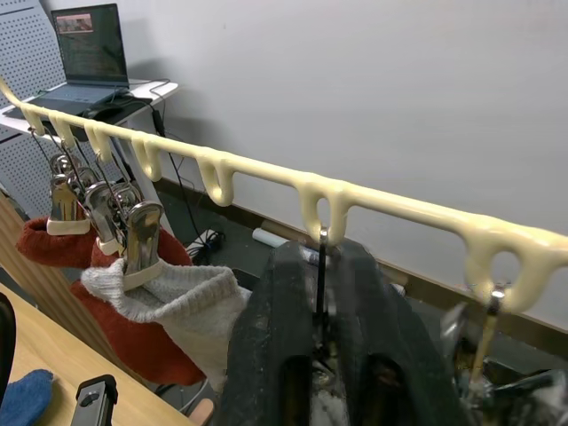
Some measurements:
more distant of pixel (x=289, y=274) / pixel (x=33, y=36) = pixel (x=33, y=36)
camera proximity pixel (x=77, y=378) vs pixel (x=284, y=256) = pixel (x=284, y=256)
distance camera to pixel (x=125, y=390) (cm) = 32.3
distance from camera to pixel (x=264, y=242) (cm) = 127.6
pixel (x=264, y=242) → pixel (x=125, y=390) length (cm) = 95.7
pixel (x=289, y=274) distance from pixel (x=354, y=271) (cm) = 1.5
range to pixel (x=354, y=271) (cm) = 7.9
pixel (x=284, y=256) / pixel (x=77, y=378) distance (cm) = 35.9
